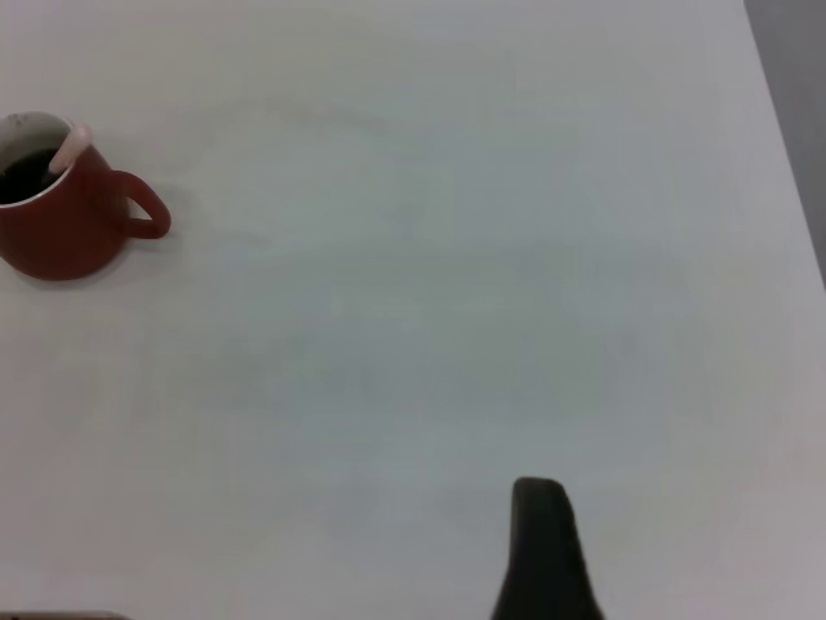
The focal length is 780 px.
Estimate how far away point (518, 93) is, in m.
0.648
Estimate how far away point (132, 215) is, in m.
0.575
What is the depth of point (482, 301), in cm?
55.5
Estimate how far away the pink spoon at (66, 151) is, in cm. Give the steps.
True span: about 3.6 cm
Opposite edges: (49, 171), (88, 129)
Span in the image = sqrt((88 - 49)^2 + (171 - 129)^2) = 57 px
Distance = focal length * true span / span in the image = 780 * 3.6 / 57 = 49.3 cm
